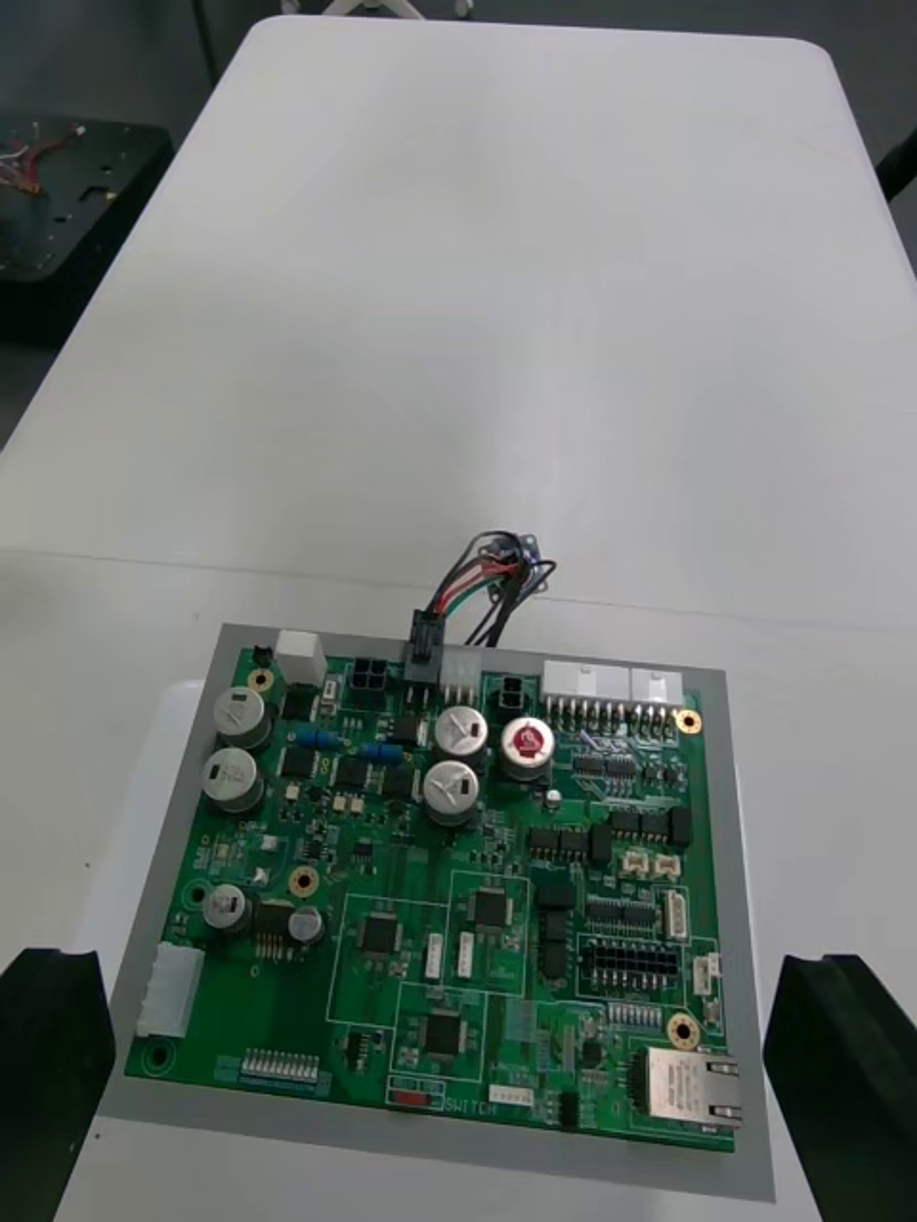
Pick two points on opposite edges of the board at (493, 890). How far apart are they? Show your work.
Physical span ≈ 17.2 cm
Edges: (185, 850), (715, 920)
Span in the image = √((715 - 185)² + (920 - 850)²) = 535 px
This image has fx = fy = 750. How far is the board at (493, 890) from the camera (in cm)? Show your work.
Depth = focal length · physical span / span in the image = 750 · 17.2 / 535 = 24.1 cm
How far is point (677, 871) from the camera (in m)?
0.239
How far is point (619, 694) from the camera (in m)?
0.266
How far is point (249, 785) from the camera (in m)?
0.243
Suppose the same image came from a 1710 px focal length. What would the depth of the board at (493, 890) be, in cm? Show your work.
Depth = focal length · physical span / span in the image = 1710 · 17.2 / 535 = 55.0 cm
